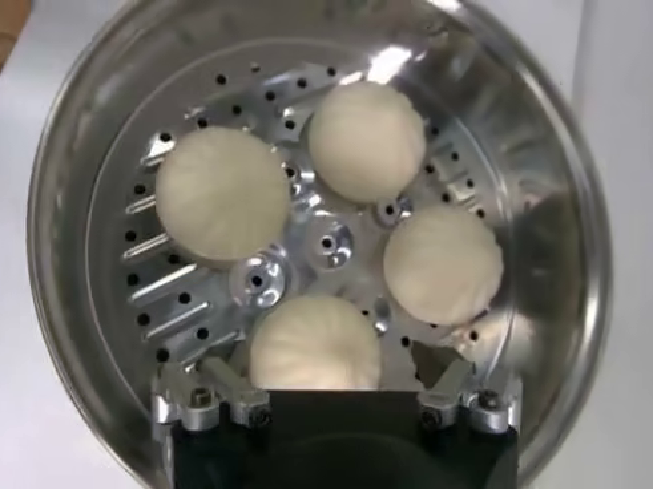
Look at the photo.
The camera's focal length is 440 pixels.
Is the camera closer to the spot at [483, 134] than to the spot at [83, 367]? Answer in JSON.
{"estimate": false}

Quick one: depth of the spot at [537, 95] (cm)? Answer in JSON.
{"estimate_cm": 25.2}

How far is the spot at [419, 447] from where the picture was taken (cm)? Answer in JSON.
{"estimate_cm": 13.5}

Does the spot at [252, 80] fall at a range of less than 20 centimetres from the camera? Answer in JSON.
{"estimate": false}

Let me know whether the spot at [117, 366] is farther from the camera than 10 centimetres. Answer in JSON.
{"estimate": true}

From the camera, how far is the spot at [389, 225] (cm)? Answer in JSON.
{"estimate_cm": 28.3}

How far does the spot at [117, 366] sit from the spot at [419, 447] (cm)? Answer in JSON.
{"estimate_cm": 16.4}

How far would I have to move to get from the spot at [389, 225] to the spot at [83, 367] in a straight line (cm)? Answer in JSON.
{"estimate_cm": 18.8}

